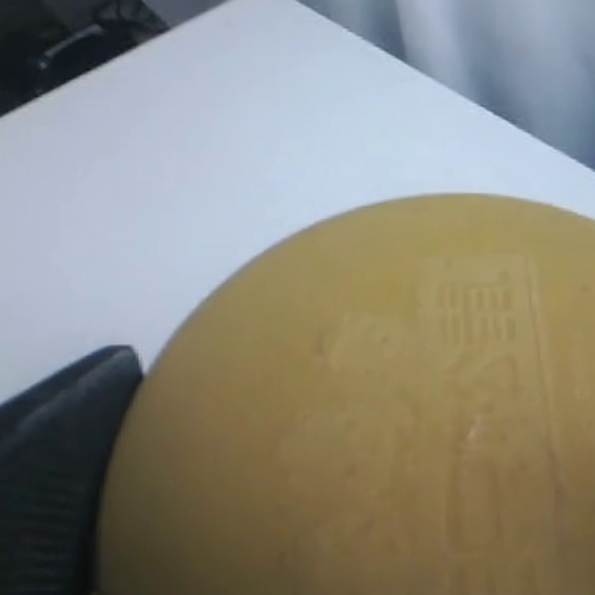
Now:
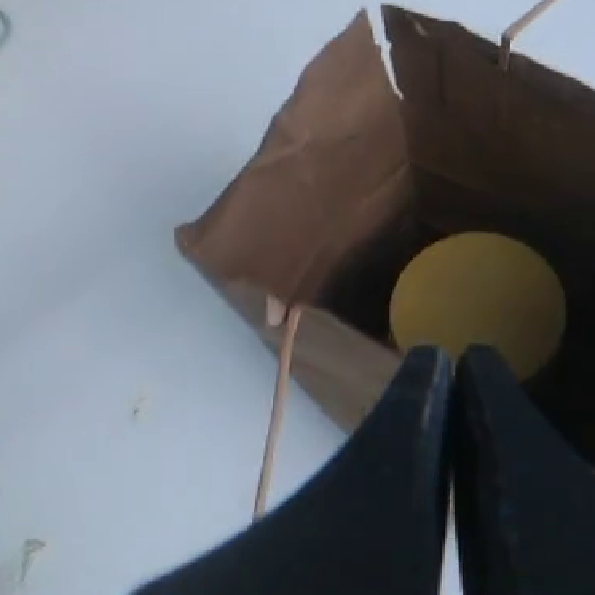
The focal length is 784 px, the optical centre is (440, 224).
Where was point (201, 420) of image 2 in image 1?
out of view
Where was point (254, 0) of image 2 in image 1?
[241, 225]
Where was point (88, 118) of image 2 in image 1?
[28, 359]
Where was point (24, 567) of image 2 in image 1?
out of view
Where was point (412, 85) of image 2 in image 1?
hidden
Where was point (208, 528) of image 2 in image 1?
out of view
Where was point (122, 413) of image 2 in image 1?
out of view
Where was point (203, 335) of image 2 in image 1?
out of view
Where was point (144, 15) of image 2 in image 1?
[117, 236]
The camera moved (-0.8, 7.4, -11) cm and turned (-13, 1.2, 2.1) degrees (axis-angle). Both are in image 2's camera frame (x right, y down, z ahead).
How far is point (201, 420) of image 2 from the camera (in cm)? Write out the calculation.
In image 1: out of view, so can't triangulate
Depth by eye ~ 57.6 cm
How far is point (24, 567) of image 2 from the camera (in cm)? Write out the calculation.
In image 1: out of view, so can't triangulate
Depth by eye ~ 54.1 cm
